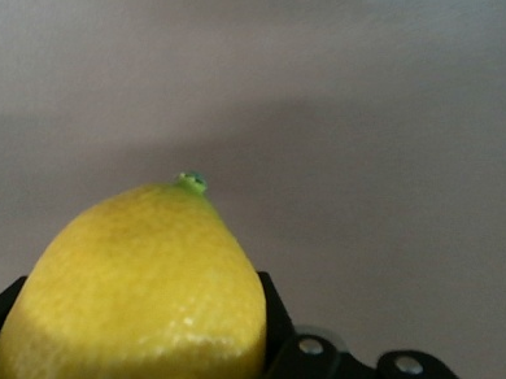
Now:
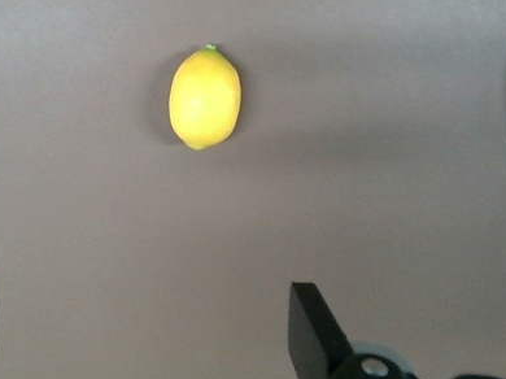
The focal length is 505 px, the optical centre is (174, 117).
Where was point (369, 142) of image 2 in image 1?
[384, 288]
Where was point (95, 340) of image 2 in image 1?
out of view
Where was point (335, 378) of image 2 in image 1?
on the gripper
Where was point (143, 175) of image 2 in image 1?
out of view
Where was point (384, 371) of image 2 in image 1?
on the gripper
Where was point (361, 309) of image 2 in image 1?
out of view
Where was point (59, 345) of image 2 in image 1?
out of view
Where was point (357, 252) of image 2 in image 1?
out of view
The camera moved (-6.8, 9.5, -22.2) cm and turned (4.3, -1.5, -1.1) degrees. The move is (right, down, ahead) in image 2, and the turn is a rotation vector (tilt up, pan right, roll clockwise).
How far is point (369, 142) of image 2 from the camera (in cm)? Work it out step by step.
In image 1: (384, 288)
Lens distortion: small
Without the rotation = (384, 288) rotated by (-4.3, 1.5, 1.1) degrees = (402, 338)
Parallax in y = 338 − 142 = 196 px
Pixels from centre = 338 − 117 = 221 px
Depth = (focal length × move down − pixels from centre × move ahead) ÷ parallax = (505 × 9.5 − 221 × (-22.2)) ÷ 196 = (4797.5 − (-4906.2)) ÷ 196 = 9703.7 ÷ 196 = 49.5 cm
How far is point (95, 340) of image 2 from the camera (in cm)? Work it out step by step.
In image 1: out of view, so can't triangulate
Estimated depth ≈ 52.8 cm
